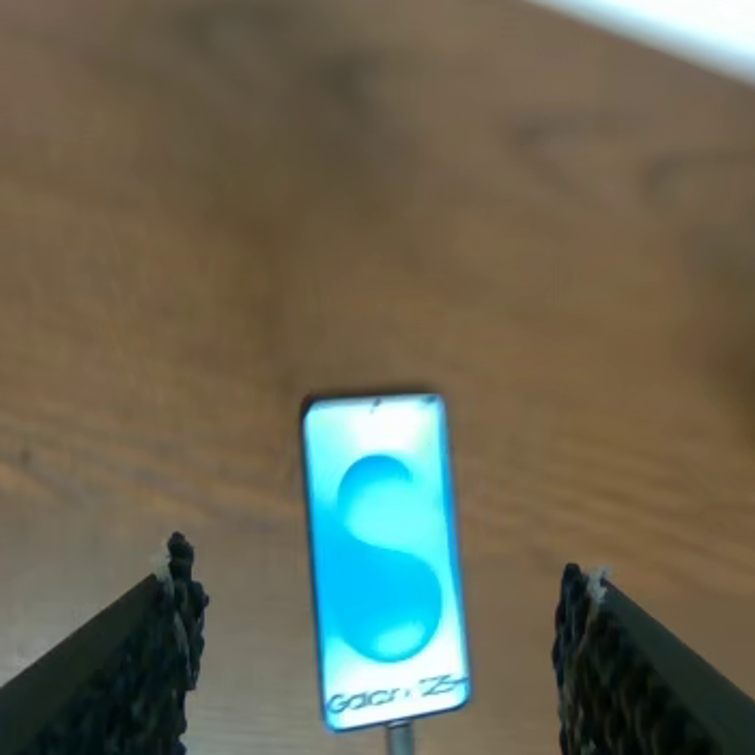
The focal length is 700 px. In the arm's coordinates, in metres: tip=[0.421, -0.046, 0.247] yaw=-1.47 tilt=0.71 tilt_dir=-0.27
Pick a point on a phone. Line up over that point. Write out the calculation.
Phone: at (375, 442)
Going straight down, the gripper lands at: (220, 535)
Gap right in the image ≈ 0.074 m
Gap up in the image ≈ 0.047 m
Image right, in the arm's axes = (cos(yaw), sin(yaw)) = (cos(-1.47), sin(-1.47)) = (0.101, -0.995)
Image up, in the arm's axes = (-sin(yaw), cos(yaw)) = (0.995, 0.101)
Move = gap right × image right + gap up × image up = 0.074 × (0.101, -0.995) + 0.047 × (0.995, 0.101) = (0.054, -0.069) m
New position = tip + move = (0.421, -0.046) + (0.054, -0.069) = (0.475, -0.115) m
Distance to move = √(0.054² + (-0.069)²) = 0.088 m
Lined up before moving (within 0.02 m)? 0.088 ≥ 0.02, so no
